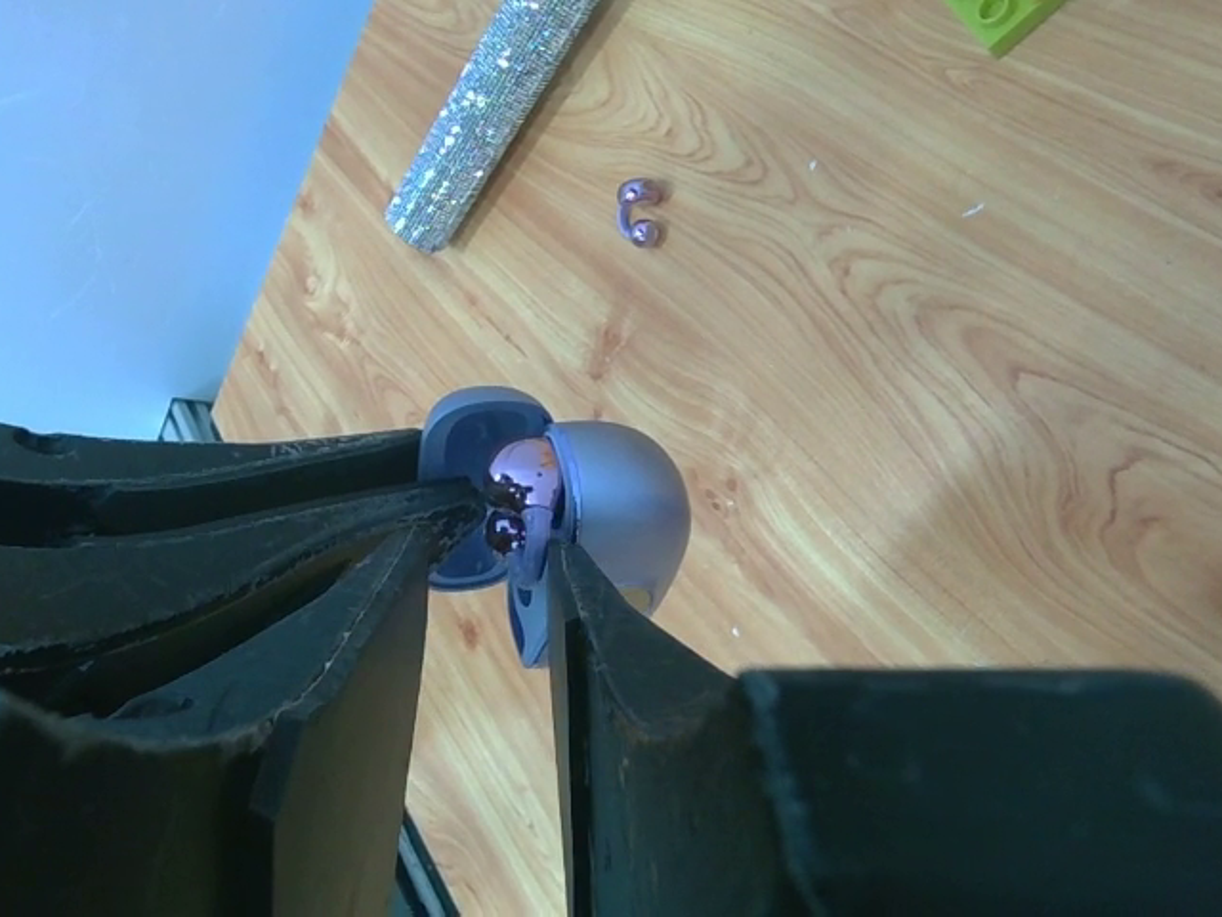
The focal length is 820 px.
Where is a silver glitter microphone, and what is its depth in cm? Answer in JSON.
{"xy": [527, 39], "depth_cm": 38.5}
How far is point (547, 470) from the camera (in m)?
0.148
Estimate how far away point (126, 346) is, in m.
0.688
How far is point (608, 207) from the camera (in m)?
0.387
